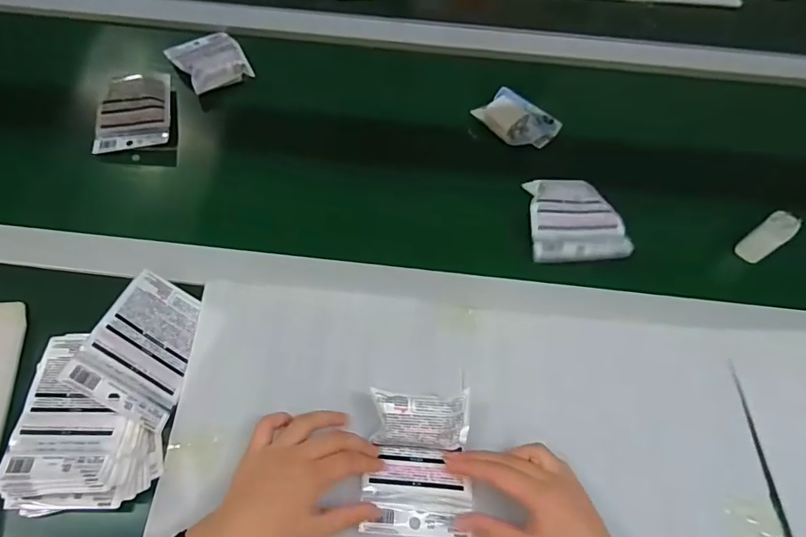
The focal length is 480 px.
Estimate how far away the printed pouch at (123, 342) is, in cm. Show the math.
Opposite edges: (180, 289), (108, 408)
True size ≈ 13.4 cm
Apparent size = sqrt((180 - 108)^2 + (408 - 289)^2) = 139 px
Depth = focal length * true size / apparent size = 480 * 13.4 / 139 = 46.3 cm
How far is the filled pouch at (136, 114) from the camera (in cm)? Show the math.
Opposite edges: (131, 74), (131, 150)
True size ≈ 10.0 cm
Apparent size = 150 - 74 = 76 px
Depth = focal length * true size / apparent size = 480 * 10.0 / 76 = 63.2 cm
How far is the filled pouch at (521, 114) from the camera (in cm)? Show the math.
Opposite edges: (470, 111), (562, 124)
True size ≈ 12.5 cm
Apparent size = sqrt((562 - 470)^2 + (124 - 111)^2) = 93 px
Depth = focal length * true size / apparent size = 480 * 12.5 / 93 = 64.5 cm
